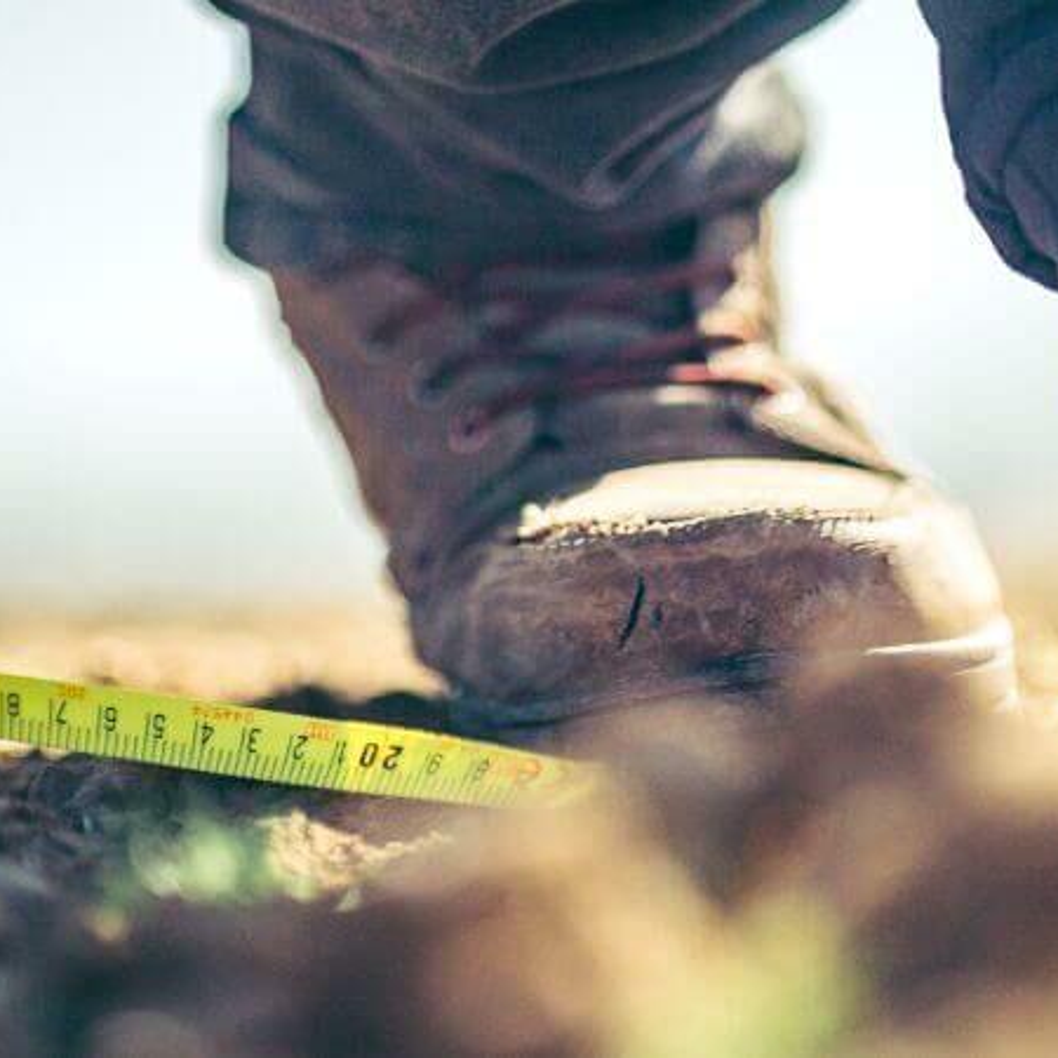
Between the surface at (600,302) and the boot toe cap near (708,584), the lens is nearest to the boot toe cap near (708,584).
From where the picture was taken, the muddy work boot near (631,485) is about 50 centimeters away.
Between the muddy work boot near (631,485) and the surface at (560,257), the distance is 8 centimeters.
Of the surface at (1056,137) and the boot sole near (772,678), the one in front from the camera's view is the surface at (1056,137).
